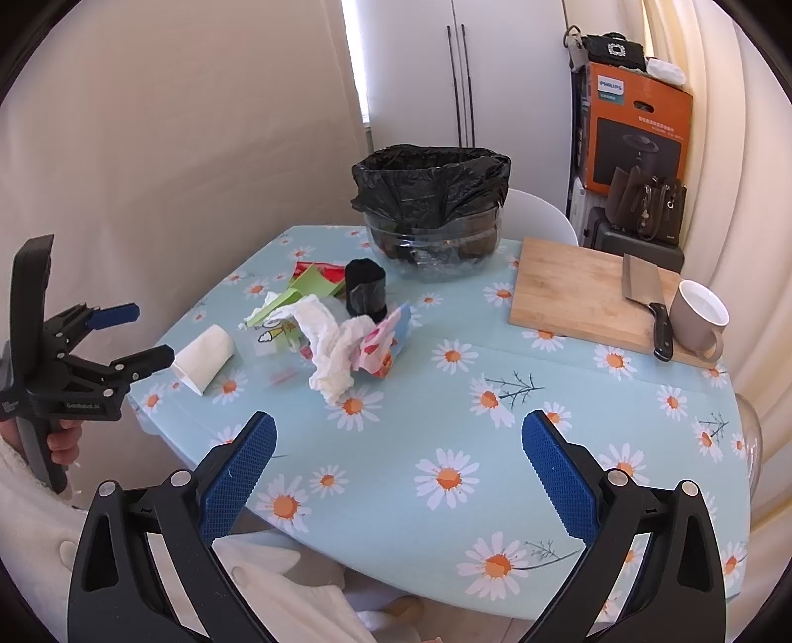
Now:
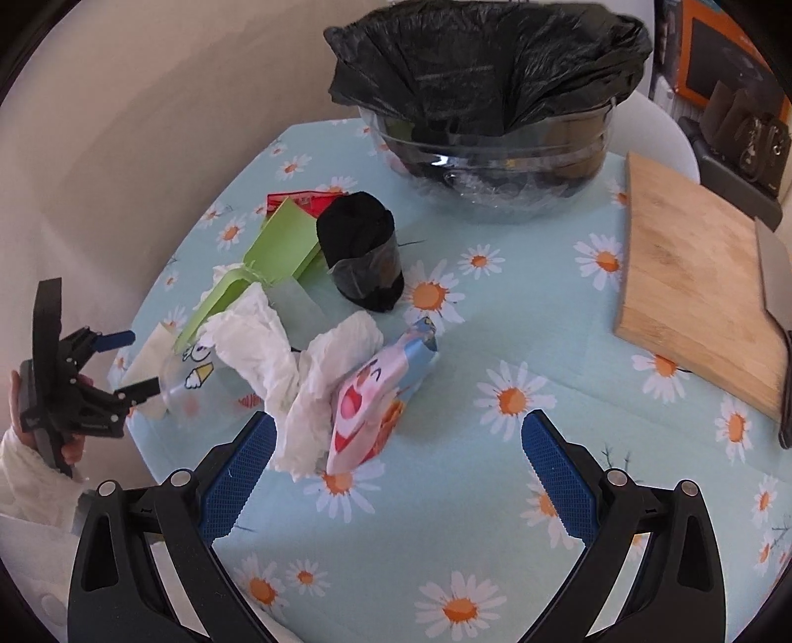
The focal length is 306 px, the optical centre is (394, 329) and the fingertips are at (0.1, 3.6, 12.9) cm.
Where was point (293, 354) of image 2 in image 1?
[336, 323]
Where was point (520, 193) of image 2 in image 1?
[449, 259]
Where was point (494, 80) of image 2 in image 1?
[435, 202]
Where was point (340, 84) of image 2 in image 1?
[362, 199]
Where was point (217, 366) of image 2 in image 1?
[285, 329]
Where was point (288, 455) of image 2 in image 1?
[329, 377]
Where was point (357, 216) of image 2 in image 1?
[366, 264]
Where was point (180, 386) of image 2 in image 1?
[254, 341]
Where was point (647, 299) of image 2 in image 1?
[526, 304]
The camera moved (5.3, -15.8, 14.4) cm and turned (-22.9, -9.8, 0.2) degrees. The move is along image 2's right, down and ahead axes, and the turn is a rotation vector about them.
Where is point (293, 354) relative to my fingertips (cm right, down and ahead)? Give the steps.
Same point in image 1: (336, 323)
Lens distortion: small
With the camera's turn undone = (336, 323) rotated by (22.9, 9.8, -0.2) degrees = (387, 194)
Shift in y = 194 - 354 = -160 px
Pixels from centre = 194 - 329 = -135 px
Depth = (focal length × move down - pixels from centre × move ahead) / shift = (306 × (-15.8) - (-135) × 14.4) / (-160) = (-4834.8 - (-1944)) / (-160) = -2890.8 / (-160) = 18.1 cm
Right of the camera ≈ -6.3 cm
Down from the camera ≈ 1.6 cm
From the fingertips = (right, down, depth) - fingertips = (-6.3, 1.6, 18.1) - (0.1, 3.6, 12.9) = (-6.4, -2.0, 5.2) cm
Between the fingers? no
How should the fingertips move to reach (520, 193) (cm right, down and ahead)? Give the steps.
Same point in image 1: (449, 259)
Lens distortion: too large to triangulate
Depth ≈ 20.2 cm
Right of the camera ≈ 9.6 cm
Down from the camera ≈ -10.4 cm
From the fingertips = (right, down, depth) - fingertips = (9.6, -10.4, 20.2) - (0.1, 3.6, 12.9) = (9.5, -14.0, 7.3) cm
Between the fingers? no
